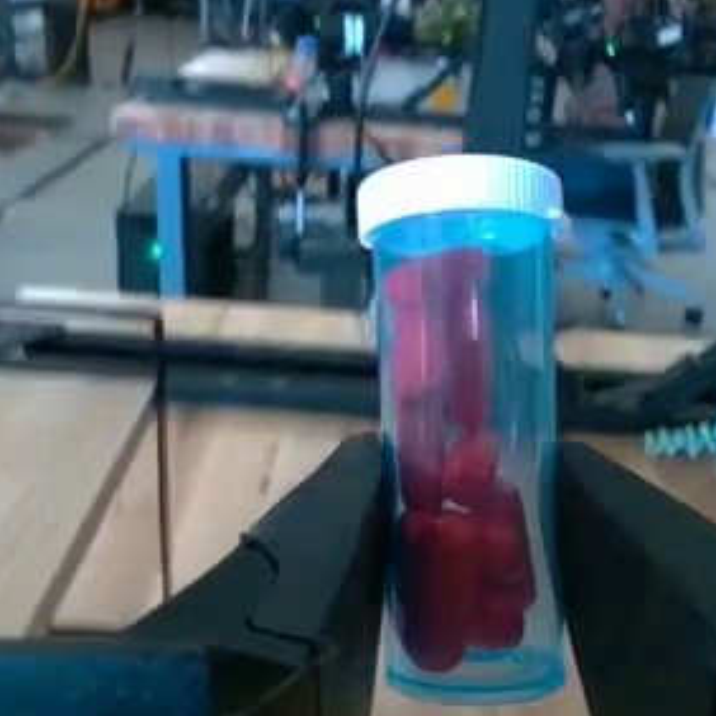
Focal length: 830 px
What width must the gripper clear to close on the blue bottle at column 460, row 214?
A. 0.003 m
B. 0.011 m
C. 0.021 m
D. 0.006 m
C.

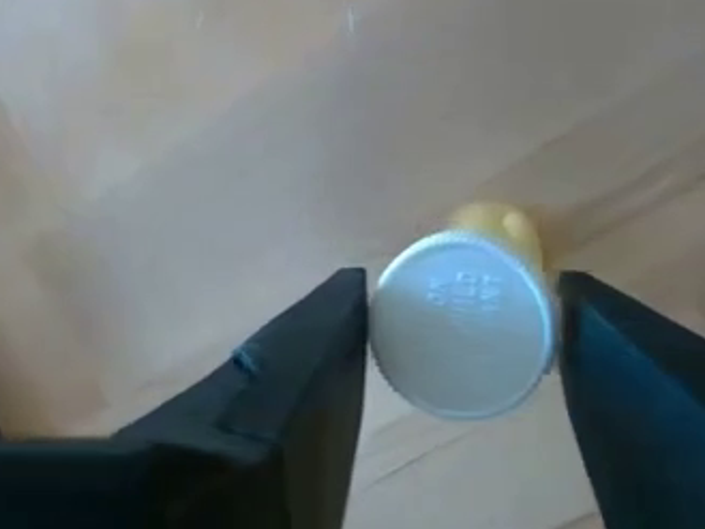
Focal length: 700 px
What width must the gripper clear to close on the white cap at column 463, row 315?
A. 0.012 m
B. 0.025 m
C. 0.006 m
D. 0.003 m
B.

